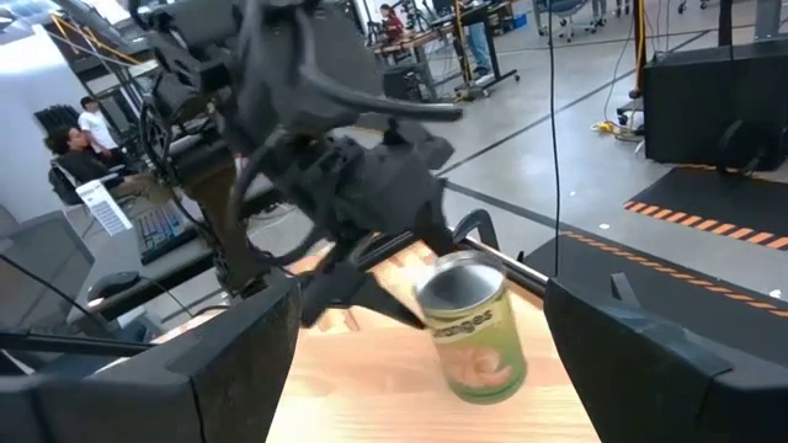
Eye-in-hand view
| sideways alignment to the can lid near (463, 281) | Right 4 centimetres. |
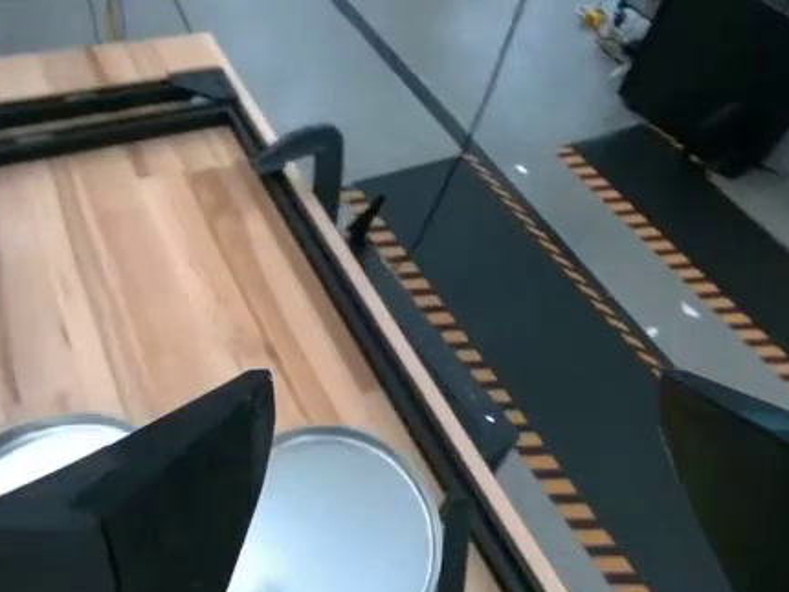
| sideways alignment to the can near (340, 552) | Left 3 centimetres. |
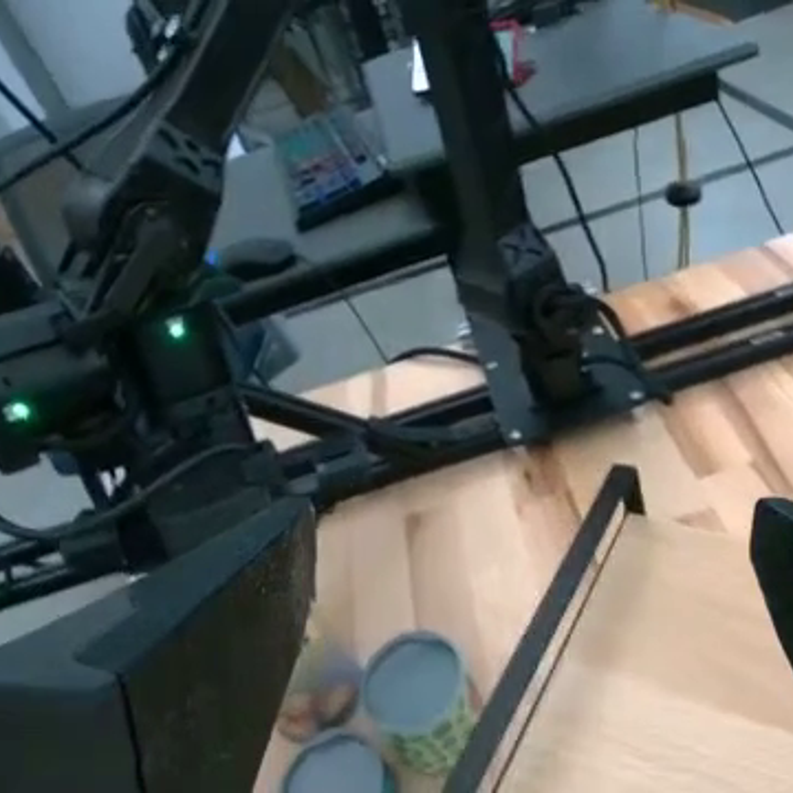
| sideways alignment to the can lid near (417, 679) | Left 5 centimetres. |
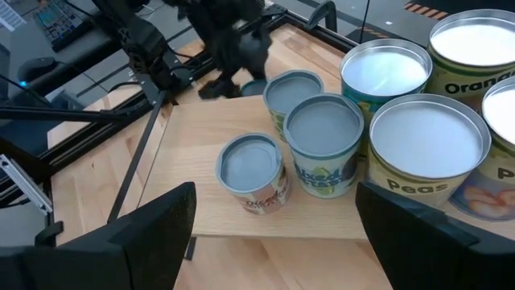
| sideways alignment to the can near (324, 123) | Right 5 centimetres. |
